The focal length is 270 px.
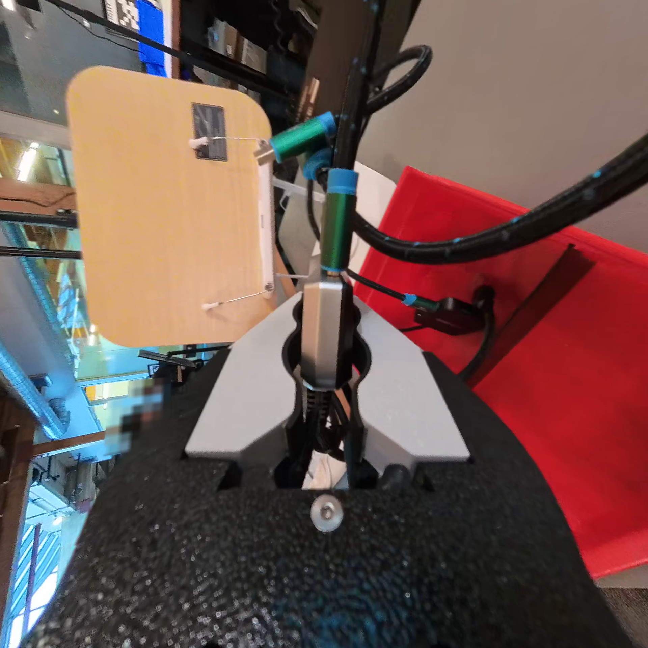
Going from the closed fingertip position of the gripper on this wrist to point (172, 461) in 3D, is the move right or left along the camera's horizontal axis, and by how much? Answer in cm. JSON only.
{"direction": "left", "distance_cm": 3.4}

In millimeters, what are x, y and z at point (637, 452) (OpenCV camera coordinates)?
(239, 98, 207)

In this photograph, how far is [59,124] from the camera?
2735 millimetres

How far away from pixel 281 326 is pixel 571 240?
0.189 meters

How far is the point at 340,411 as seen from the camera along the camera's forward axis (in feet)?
0.419

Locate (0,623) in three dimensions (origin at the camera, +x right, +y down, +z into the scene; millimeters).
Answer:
(-4163, 3850, 3498)

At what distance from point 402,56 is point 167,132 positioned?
0.312 metres

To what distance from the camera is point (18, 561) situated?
397.1 centimetres

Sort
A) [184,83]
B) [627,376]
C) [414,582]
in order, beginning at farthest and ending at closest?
[184,83], [627,376], [414,582]

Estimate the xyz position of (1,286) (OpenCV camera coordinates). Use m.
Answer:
(-4.256, -0.493, 3.592)

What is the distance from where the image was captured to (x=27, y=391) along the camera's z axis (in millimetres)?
4016

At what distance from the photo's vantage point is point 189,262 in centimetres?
36.9

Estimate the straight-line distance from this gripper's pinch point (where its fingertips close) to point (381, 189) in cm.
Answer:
32.8

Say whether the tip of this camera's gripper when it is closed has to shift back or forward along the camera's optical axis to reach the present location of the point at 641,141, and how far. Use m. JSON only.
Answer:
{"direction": "back", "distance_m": 0.098}

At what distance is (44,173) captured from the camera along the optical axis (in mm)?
3060

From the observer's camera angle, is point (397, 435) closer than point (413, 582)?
No

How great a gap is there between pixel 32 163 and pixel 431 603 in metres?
4.696

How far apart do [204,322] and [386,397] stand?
0.355m

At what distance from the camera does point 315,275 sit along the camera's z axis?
3.80 inches

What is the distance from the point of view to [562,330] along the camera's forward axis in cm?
24.0

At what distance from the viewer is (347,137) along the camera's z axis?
87 mm

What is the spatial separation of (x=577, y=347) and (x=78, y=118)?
1.897 ft

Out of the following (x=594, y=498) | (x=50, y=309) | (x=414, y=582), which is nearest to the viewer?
(x=414, y=582)

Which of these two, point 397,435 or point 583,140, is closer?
point 397,435

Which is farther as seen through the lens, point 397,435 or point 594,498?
point 594,498

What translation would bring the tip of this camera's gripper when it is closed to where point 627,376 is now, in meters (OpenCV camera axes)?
(0.233, 0.055, 0.057)

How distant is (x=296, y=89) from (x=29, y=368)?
231.58 inches
